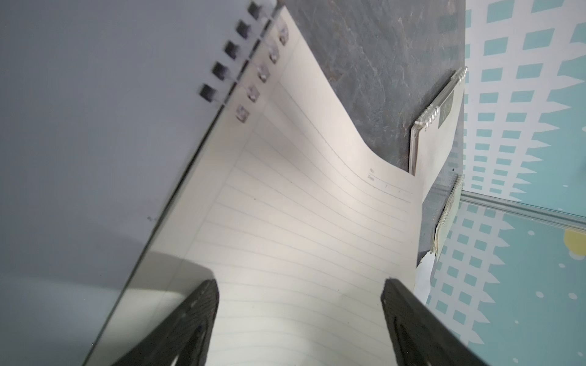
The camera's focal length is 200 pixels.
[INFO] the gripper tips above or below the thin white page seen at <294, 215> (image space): below
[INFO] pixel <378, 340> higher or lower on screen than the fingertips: lower
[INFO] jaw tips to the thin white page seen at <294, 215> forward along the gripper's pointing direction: 0.04 m
